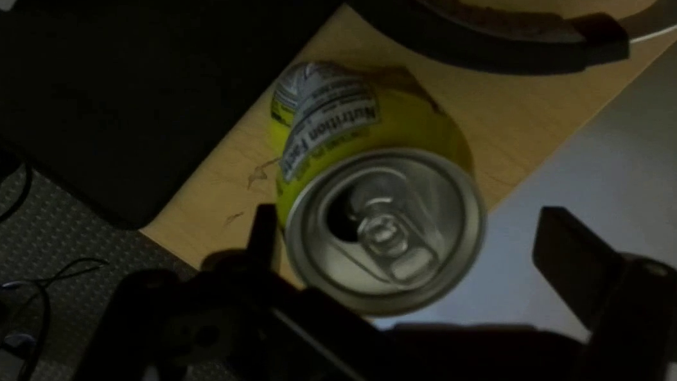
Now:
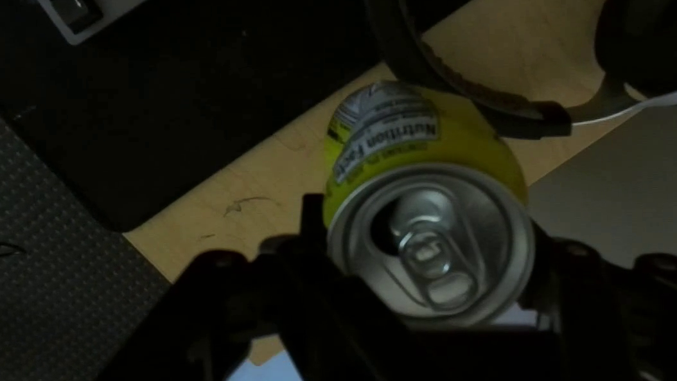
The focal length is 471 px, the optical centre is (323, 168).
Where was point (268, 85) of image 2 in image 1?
[260, 9]
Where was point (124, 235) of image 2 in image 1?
[142, 232]
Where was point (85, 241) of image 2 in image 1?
hidden
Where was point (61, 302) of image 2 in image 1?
hidden
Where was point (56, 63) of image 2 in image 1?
[4, 43]
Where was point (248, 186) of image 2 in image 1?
[267, 145]
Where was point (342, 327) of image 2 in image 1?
on the gripper
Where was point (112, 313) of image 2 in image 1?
hidden
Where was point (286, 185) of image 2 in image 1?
hidden
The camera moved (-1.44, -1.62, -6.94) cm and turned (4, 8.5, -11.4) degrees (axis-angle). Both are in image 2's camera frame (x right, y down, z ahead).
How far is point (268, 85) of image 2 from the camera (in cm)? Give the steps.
Same point in image 1: (260, 9)
Lens distortion: small
Without the rotation = (260, 9) rotated by (-4, -8.5, 11.4) degrees = (220, 25)
Disparity in y = 25 - 85 = -60 px
Pixels from centre = 25 - 168 = -143 px
Depth = (focal length * move down - pixels from centre * move ahead) / disparity = (471 * (-1.62) - (-143) * (-6.94)) / (-60) = (-763.02 - 992.42) / (-60) = -1755.44 / (-60) = 29.3 cm
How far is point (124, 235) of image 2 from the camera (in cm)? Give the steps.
Same point in image 1: (142, 232)
Lens distortion: small
Without the rotation = (142, 232) rotated by (-4, -8.5, 11.4) degrees = (41, 224)
Disparity in x = 41 - 124 = -83 px
Pixels from centre = 41 - 323 = -282 px
Depth = (focal length * move right - pixels from centre * move ahead) / disparity = (471 * (-1.44) - (-282) * (-6.94)) / (-83) = (-678.24 - 1957.08) / (-83) = -2635.32 / (-83) = 31.8 cm
